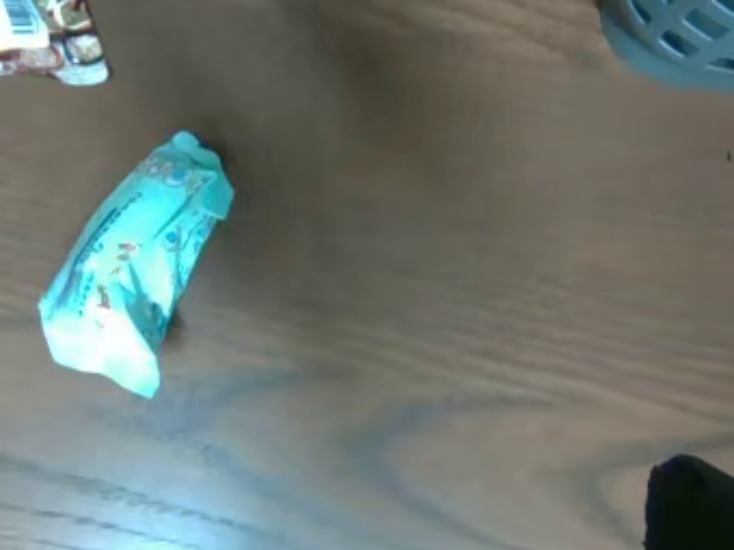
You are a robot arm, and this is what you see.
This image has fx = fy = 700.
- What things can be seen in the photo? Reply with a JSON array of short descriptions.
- ["crumpled teal packet", "part of a patterned package with a barcode", "part of a blue-grey plastic item with slots", "black object at the edge", "wood-grain surface"]
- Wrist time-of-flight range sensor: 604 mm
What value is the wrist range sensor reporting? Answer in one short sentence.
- The wrist range sensor reports 604 mm.
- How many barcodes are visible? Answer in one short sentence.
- There is one barcode visible.
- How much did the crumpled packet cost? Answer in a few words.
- Can't tell from the photo.
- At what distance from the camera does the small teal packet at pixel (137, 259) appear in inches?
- around 11.4 inches
